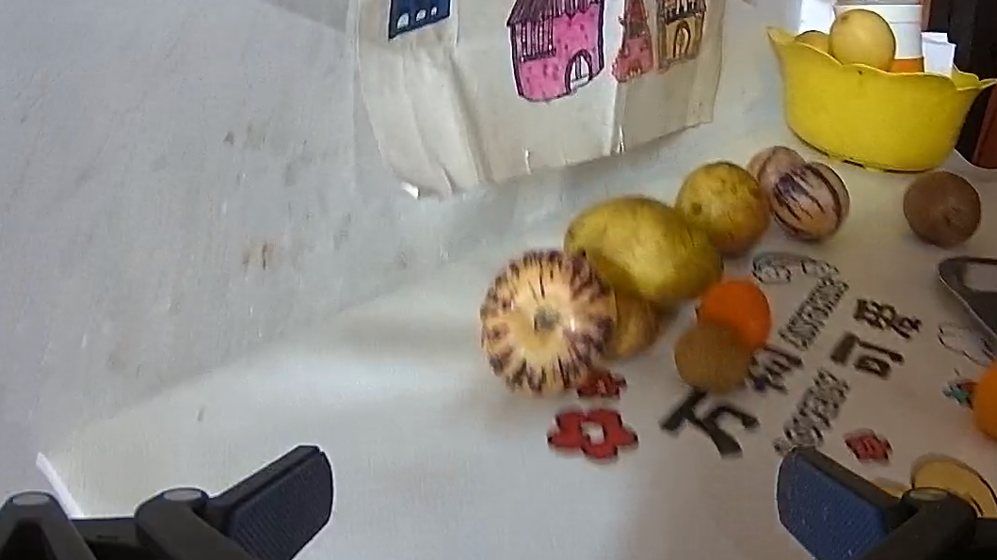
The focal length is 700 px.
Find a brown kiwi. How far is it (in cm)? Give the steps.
Location: (710, 357)
Endpoints: (682, 334), (739, 385)
Span in the image = sqrt((739 - 682)^2 + (385 - 334)^2) = 76 px
Real span: about 3.0 cm
Distance from the camera = focal length * real span / span in the image = 700 * 3.0 / 76 = 27.6 cm
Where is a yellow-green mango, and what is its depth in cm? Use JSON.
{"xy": [642, 248], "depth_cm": 28.6}
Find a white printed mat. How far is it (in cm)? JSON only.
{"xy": [454, 517], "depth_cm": 20.0}
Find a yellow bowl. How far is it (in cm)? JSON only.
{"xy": [873, 112], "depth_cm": 51.7}
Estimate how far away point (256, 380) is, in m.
0.245
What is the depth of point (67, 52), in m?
0.172
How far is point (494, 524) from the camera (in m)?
0.198
